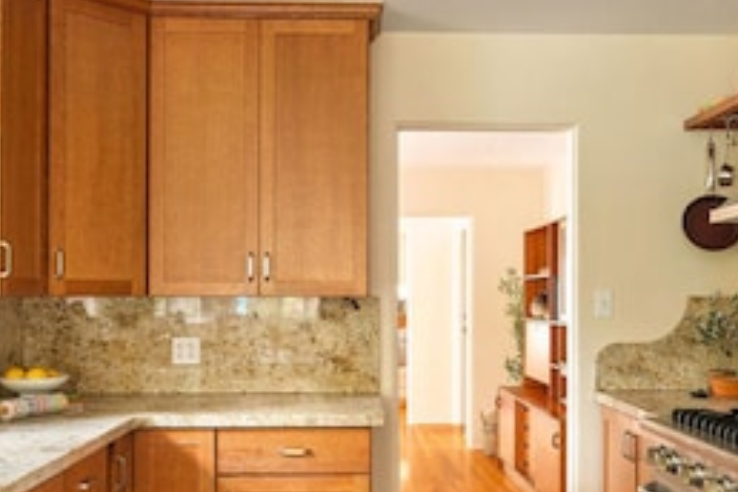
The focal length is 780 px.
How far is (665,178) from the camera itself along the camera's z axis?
3297 mm

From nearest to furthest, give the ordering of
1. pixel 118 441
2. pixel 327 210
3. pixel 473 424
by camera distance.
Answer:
pixel 118 441
pixel 327 210
pixel 473 424

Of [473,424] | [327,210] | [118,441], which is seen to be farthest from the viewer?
[473,424]

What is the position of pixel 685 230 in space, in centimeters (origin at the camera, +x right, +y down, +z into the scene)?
(134, -6, 326)

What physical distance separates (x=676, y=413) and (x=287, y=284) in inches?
56.7

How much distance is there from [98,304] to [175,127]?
838mm

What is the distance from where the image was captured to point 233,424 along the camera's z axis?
259 centimetres

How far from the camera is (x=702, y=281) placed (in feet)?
10.7

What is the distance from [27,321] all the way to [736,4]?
9.97ft

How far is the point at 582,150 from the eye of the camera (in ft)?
10.8

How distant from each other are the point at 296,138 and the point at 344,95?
245mm

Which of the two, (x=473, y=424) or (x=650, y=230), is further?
(x=473, y=424)

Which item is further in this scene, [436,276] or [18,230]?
[436,276]

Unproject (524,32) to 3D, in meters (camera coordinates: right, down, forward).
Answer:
(0.66, -0.88, 3.29)

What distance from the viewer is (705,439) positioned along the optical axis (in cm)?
215

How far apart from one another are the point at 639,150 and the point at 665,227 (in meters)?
0.35

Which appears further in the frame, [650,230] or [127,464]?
[650,230]

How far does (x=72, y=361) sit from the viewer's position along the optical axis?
126 inches

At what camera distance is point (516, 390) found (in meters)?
5.56

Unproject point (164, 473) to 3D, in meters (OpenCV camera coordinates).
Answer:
(-0.69, 0.78, 2.61)

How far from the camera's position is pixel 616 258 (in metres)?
3.27

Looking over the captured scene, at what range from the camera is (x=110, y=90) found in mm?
2876

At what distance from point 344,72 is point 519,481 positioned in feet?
10.9
